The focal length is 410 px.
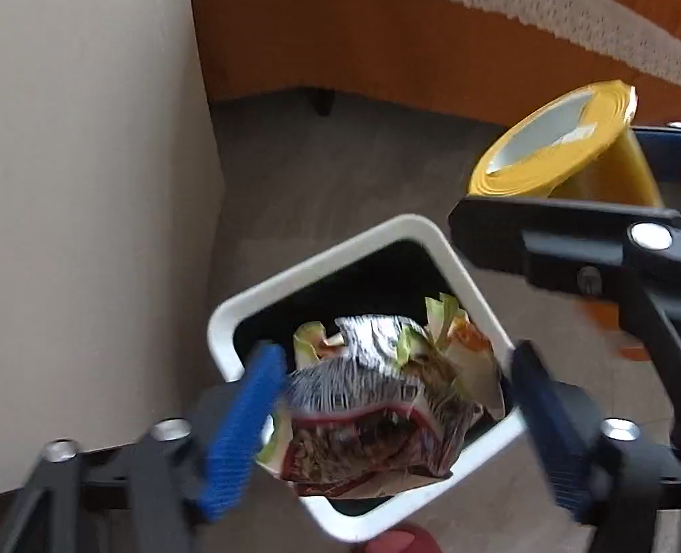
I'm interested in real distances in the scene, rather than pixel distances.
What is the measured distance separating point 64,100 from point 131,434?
0.232m

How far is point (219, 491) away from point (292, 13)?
0.477 metres

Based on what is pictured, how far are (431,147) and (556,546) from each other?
75.7 centimetres

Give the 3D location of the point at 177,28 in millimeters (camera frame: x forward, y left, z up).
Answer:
(246, 126, 177)

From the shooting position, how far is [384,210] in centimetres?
66.5

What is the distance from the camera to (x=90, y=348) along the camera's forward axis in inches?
8.12

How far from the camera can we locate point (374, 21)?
1.359 ft

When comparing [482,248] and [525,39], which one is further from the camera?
[525,39]

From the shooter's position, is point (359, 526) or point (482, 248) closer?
point (482, 248)

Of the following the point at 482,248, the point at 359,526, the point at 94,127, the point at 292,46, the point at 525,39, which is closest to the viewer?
the point at 482,248

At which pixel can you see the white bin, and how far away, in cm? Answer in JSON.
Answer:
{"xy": [255, 297], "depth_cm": 30.3}

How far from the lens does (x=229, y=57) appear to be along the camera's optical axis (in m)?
0.467

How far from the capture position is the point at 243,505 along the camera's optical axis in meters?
0.519

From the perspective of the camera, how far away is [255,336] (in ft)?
1.048

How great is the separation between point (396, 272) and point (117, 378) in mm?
237

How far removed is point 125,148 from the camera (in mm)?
220

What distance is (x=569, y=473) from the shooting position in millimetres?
66

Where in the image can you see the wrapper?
[382,404]

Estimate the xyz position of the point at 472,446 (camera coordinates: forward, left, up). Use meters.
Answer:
(0.294, -0.100, -0.135)
